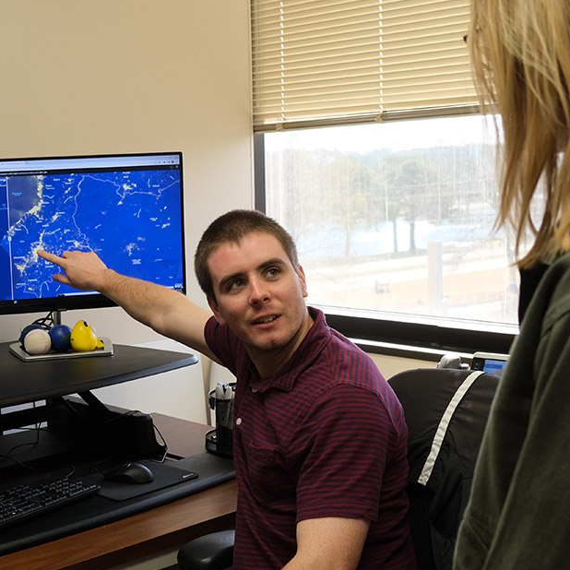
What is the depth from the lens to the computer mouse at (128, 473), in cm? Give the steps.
Edges: (104, 473), (153, 473)
Actual size across the view ≈ 10.3 cm
Size in the image = 153 - 104 = 49 px
Focal length ≈ 900 px
Distance = focal length · actual size / size in the image = 900 · 10.3 / 49 = 189.2 cm
